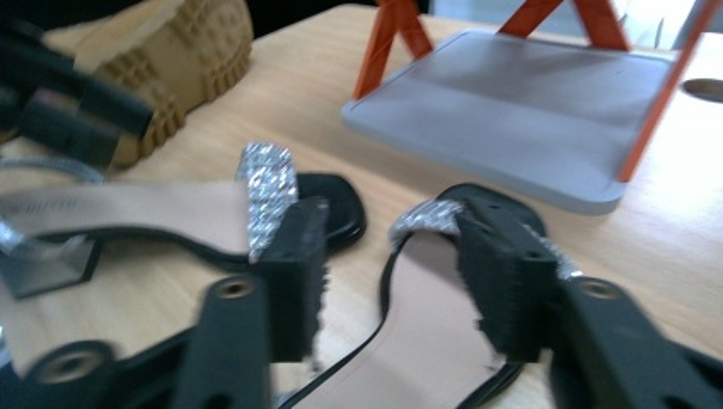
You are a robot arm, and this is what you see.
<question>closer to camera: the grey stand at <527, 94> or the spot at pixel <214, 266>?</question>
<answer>The spot at pixel <214, 266> is closer.</answer>
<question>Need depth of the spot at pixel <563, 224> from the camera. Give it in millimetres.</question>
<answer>Maybe 239 mm.</answer>
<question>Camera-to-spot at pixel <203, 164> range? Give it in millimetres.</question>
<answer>The spot at pixel <203, 164> sits about 333 mm away.</answer>
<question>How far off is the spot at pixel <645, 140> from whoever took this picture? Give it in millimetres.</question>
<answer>Roughly 239 mm from the viewpoint.</answer>
